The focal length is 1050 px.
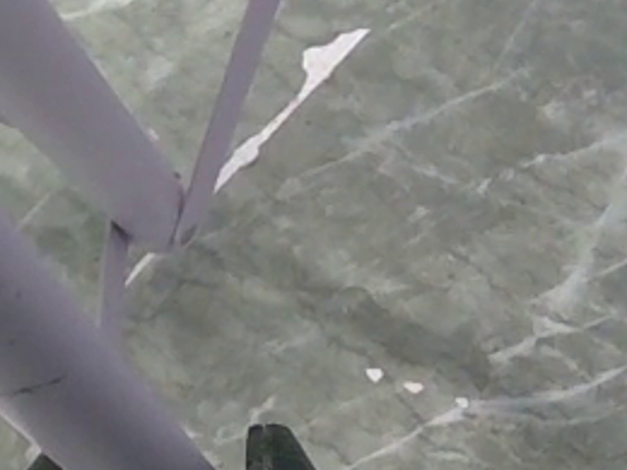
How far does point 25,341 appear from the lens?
0.314 feet

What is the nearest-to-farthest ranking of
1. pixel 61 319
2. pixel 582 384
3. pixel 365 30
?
1. pixel 61 319
2. pixel 582 384
3. pixel 365 30

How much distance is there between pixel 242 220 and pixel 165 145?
1.27 inches

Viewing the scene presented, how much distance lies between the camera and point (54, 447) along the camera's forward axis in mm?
110

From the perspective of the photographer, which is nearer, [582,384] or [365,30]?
[582,384]

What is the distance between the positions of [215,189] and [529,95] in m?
0.091

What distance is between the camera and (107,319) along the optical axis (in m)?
0.294

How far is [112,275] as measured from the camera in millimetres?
296

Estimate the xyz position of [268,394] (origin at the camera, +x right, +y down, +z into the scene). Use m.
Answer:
(-0.013, 0.044, 0.284)

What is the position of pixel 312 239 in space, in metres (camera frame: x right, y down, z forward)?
(-0.001, 0.002, 0.294)

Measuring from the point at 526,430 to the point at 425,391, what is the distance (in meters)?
0.028

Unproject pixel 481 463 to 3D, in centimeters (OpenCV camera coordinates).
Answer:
(4.3, 6.0, 27.5)

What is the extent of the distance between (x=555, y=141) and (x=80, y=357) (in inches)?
8.47

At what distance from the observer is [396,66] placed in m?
0.304

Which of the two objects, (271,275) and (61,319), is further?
(271,275)

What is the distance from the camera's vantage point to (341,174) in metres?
0.298

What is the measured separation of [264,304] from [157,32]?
0.089 m

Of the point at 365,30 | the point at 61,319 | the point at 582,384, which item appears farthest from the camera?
the point at 365,30

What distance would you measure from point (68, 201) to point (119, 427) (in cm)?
20.0

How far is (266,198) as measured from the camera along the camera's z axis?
0.298 m

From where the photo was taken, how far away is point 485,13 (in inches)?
12.03

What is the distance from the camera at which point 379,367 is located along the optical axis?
28.3 cm
